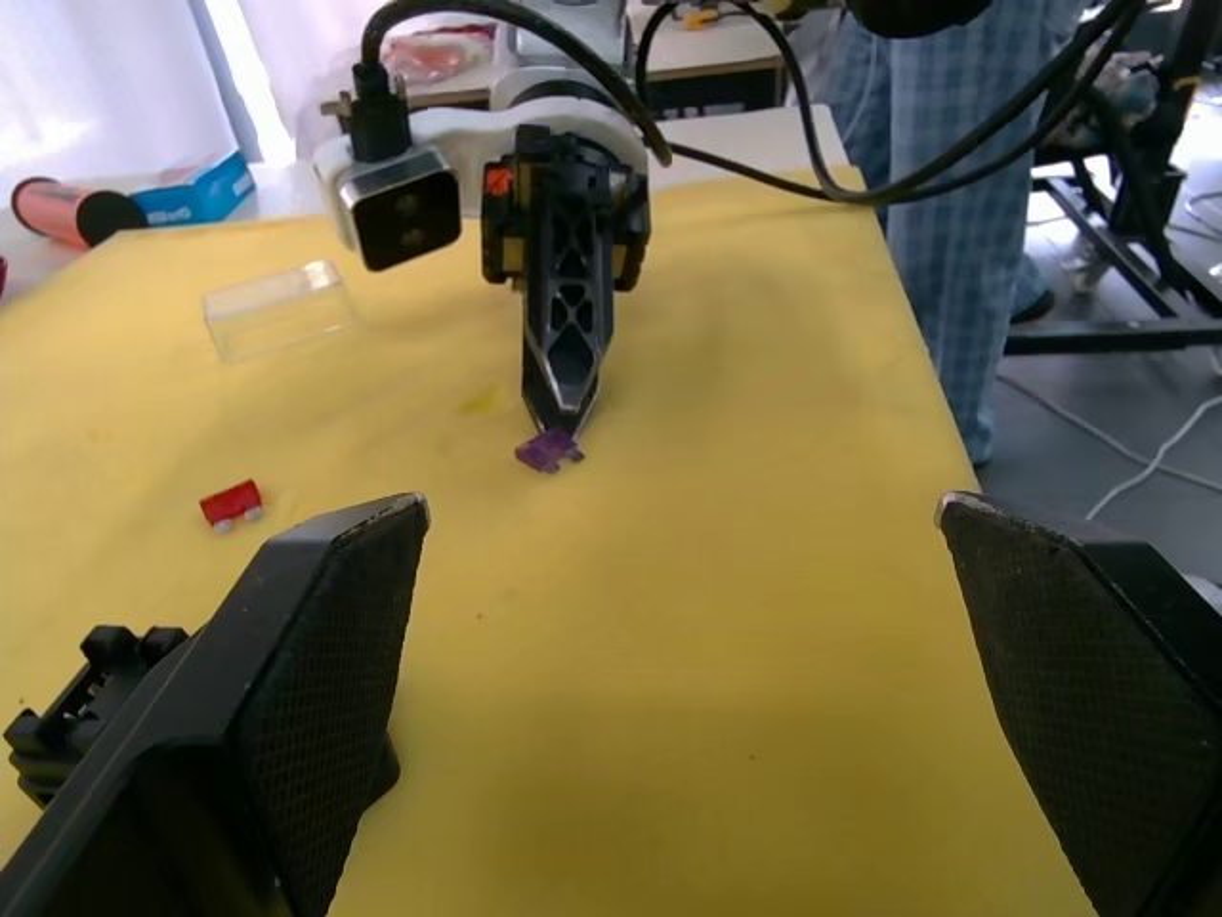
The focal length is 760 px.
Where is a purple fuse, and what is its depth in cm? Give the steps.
Position in the image: (548, 447)
Edge pixels: (524, 464), (573, 441)
Size in pixels = √((573 − 524)² + (464 − 441)²) = 54 px
Real size ≈ 1.8 cm
Distance = focal length × real size ÷ size in pixels = 760 × 1.8 ÷ 54 = 25.3 cm
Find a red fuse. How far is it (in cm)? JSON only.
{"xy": [239, 501], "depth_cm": 25.7}
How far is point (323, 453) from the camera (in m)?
0.281
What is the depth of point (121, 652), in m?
0.170
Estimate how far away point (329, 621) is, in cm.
7.1
